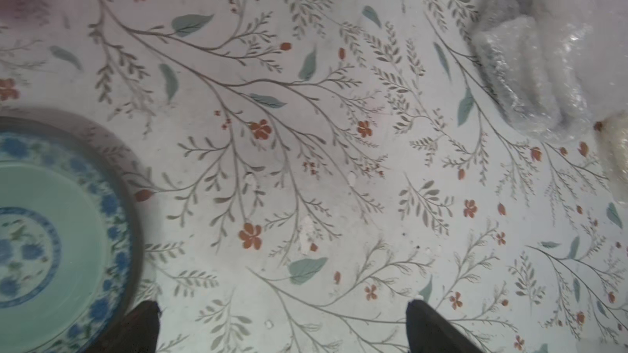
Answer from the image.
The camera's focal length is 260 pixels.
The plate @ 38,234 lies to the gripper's left.
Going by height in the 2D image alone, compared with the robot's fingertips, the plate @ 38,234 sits higher.
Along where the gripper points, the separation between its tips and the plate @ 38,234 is 6.3 centimetres.
